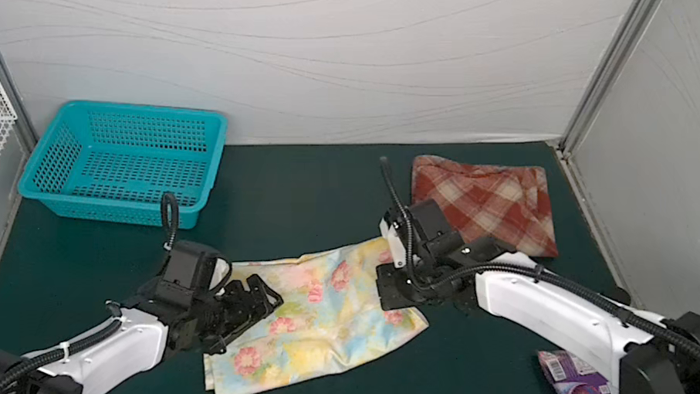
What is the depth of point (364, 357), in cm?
88.3
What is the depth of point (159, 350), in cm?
63.4
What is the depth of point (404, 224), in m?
0.715
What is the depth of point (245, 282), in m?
0.841
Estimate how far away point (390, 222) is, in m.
0.736
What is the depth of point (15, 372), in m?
0.460
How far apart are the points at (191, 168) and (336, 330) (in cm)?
48.3
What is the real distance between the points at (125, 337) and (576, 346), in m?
0.445
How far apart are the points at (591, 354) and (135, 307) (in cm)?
47.7
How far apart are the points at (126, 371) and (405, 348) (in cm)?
45.4
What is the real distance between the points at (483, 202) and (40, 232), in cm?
86.4
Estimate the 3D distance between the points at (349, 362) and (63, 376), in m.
0.513
